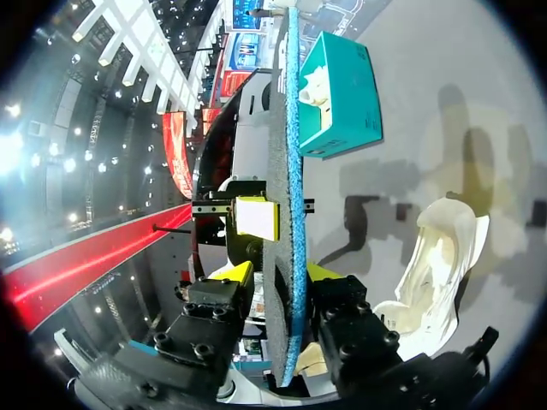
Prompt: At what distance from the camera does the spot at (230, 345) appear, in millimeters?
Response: about 51 mm

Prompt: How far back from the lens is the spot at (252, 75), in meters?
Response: about 2.386 m

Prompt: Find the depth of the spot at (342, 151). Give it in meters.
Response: about 0.524 m

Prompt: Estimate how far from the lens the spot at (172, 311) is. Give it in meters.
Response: about 5.390 m

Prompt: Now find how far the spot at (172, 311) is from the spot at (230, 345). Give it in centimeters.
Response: about 783.6 cm

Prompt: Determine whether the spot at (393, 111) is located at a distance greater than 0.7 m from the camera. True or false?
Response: false

